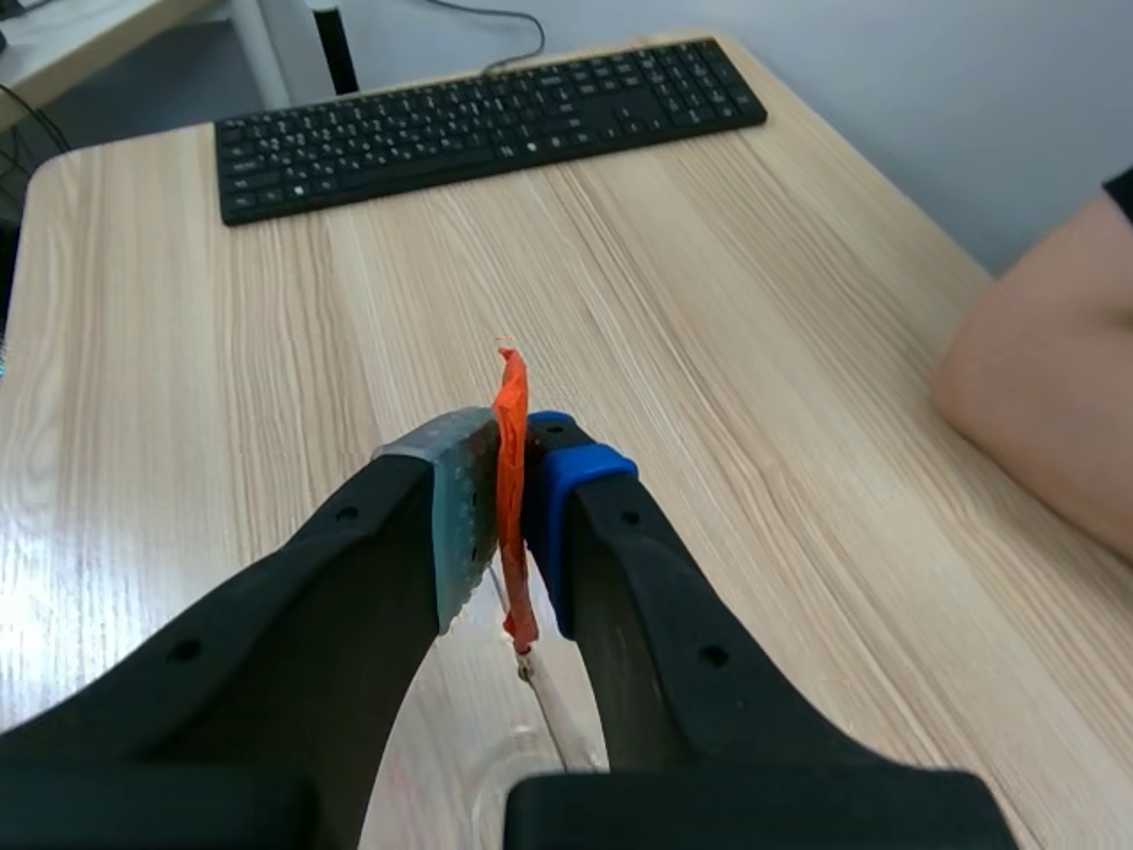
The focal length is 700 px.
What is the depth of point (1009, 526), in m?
0.340
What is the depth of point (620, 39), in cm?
68.6
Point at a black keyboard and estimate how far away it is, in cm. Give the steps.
Pixel: (478, 115)
Endpoints: (218, 174), (741, 74)
Apparent size = √((741 - 218)² + (174 - 74)²) = 532 px
Physical size ≈ 41.7 cm
Distance = focal length × physical size / apparent size = 700 × 41.7 / 532 = 54.9 cm
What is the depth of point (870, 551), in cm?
33.4
